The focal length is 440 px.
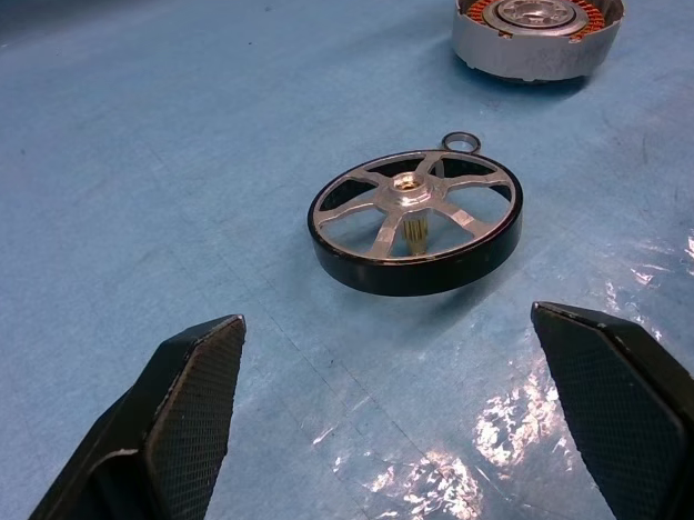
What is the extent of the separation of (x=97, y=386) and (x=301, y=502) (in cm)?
9.0

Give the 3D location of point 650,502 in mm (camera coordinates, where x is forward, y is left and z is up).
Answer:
(65, -46, -37)

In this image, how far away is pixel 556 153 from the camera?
8.75 inches

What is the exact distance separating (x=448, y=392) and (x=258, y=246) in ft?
0.338

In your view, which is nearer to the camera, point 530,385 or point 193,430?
point 193,430

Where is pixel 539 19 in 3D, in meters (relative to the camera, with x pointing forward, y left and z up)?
(0.250, -0.111, 0.139)

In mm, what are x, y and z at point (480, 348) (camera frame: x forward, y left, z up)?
(160, -49, -33)

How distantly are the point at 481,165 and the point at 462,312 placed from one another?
0.213 ft

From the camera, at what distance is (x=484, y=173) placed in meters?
0.184

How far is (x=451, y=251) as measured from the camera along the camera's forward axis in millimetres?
143

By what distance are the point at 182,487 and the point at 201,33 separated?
0.344 meters

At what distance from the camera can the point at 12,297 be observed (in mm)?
191

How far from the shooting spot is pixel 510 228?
0.149m

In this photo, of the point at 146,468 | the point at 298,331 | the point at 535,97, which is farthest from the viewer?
the point at 535,97

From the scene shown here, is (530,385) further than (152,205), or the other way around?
(152,205)

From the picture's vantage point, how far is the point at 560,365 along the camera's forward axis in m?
0.091

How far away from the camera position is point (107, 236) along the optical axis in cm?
20.9

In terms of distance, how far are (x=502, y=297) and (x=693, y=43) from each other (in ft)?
0.803

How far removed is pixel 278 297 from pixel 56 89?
24.4 cm

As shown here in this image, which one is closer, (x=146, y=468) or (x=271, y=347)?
(x=146, y=468)

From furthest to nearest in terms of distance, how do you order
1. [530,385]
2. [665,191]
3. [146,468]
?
1. [665,191]
2. [530,385]
3. [146,468]

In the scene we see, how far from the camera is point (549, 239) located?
7.41 inches

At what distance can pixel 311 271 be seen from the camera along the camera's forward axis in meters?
0.187
